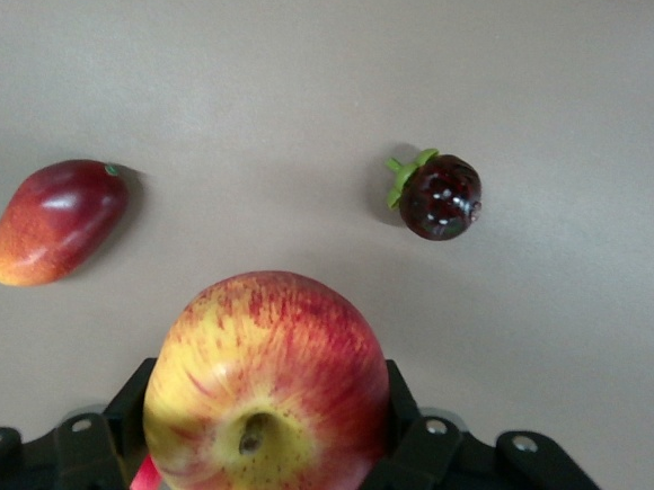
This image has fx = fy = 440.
open gripper how much for the red-yellow mango-like fruit @ (51, 223) in cm? Answer: 6.4
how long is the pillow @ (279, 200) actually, not in the image
Answer in cm. Answer: Pillow not found.
